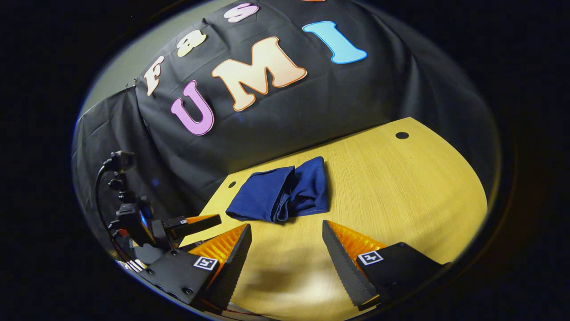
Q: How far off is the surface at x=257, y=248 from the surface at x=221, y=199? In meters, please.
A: 0.438
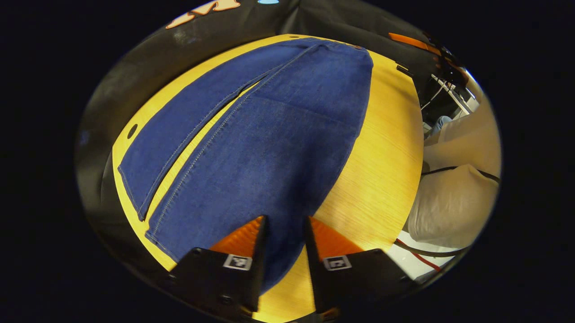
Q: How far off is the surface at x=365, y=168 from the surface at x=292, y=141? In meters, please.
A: 0.103
